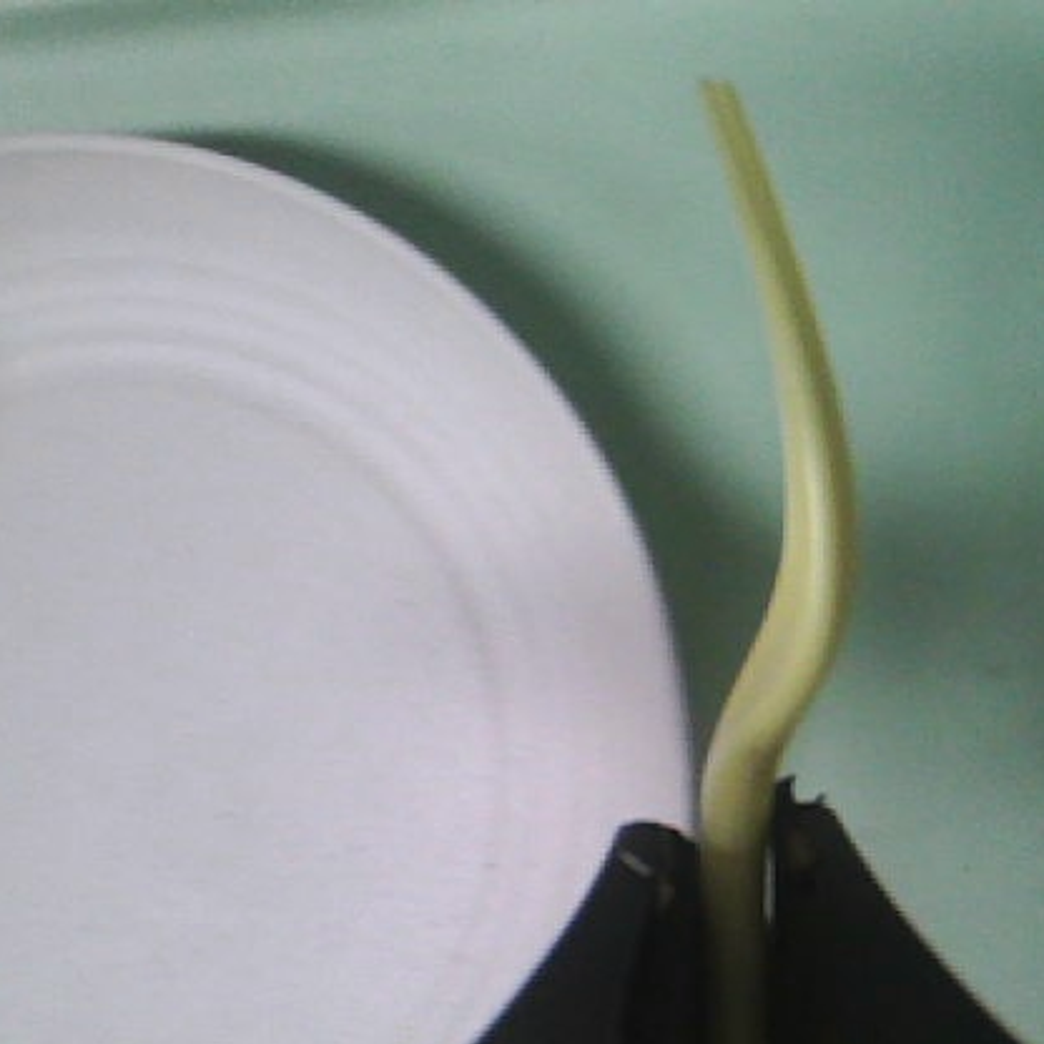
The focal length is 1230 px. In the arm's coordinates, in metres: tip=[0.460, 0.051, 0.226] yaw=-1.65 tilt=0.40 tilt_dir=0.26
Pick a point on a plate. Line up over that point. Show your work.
Plate: at (299, 696)
Spot straight below the gripper: (739, 912)
Offset right in the image ≈ -0.093 m
Offset up in the image ≈ 0.013 m
Image right, in the arm's axes = (cos(yaw), sin(yaw)) = (cos(-1.65), sin(-1.65)) = (-0.079, -0.997)
Image up, in the arm's axes = (-sin(yaw), cos(yaw)) = (0.997, -0.079)
Move = offset right × image right + offset up × image up = -0.093 × (-0.079, -0.997) + 0.013 × (0.997, -0.079) = (0.020, 0.092) m
New position = tip + move = (0.460, 0.051) + (0.020, 0.092) = (0.480, 0.143) m
Length of the move = √(0.020² + 0.092²) = 0.094 m
Lined up before the move (within 0.02 m)? 0.094 ≥ 0.02, so no
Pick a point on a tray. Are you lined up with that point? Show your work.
Tray: at (985, 156)
Spot straight below the gripper: (739, 912)
Offset right in the image ≈ 0.031 m
Offset up in the image ≈ 0.104 m
Image right, in the arm's axes = (cos(yaw), sin(yaw)) = (cos(-1.65), sin(-1.65)) = (-0.079, -0.997)
Image up, in the arm's axes = (-sin(yaw), cos(yaw)) = (0.997, -0.079)
Move = offset right × image right + offset up × image up = 0.031 × (-0.079, -0.997) + 0.104 × (0.997, -0.079) = (0.101, -0.039) m
New position = tip + move = (0.460, 0.051) + (0.101, -0.039) = (0.561, 0.012) m
Length of the move = √(0.101² + (-0.039)²) = 0.108 m
Lined up (within 0.02 m)? 0.108 ≥ 0.02, so no
